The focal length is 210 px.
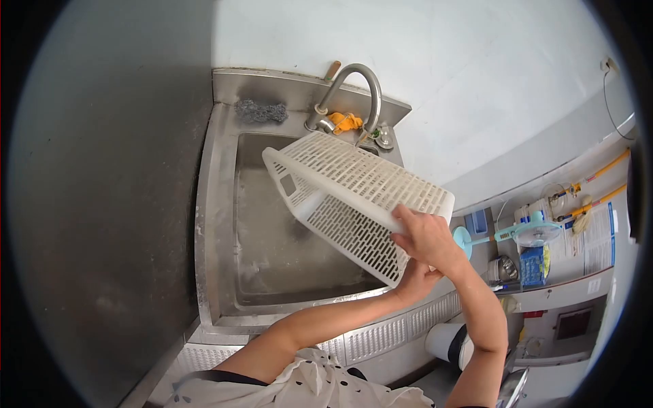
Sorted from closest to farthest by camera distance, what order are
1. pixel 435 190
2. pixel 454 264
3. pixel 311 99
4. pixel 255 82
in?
pixel 454 264 < pixel 435 190 < pixel 255 82 < pixel 311 99

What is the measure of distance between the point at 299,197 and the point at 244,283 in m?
0.38

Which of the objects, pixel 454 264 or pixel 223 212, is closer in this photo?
pixel 454 264

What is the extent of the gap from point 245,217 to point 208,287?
1.183 feet

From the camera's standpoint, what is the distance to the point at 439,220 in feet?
0.94

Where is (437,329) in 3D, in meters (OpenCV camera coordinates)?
(1.082, 1.330, 1.481)

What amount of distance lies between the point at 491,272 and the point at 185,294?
11.178 feet

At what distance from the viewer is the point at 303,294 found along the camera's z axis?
70.6 centimetres

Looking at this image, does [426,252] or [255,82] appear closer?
[426,252]

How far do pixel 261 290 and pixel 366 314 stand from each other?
49.9cm

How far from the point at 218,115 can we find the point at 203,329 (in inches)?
24.59

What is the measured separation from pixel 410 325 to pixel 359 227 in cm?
144.4

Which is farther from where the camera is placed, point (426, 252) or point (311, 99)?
point (311, 99)

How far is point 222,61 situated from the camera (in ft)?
1.52

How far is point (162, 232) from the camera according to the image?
0.892 feet

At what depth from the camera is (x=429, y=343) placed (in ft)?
4.81

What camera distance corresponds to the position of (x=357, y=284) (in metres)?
0.80

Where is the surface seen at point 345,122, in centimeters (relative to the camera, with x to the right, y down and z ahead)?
(7.2, -25.0, 71.4)

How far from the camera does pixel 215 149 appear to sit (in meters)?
0.55

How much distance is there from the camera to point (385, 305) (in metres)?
0.29

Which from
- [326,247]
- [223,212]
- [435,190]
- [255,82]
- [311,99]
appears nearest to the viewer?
[435,190]

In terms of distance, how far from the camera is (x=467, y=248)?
205.2 cm

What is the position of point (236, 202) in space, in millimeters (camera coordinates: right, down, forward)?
(-344, 40, 762)
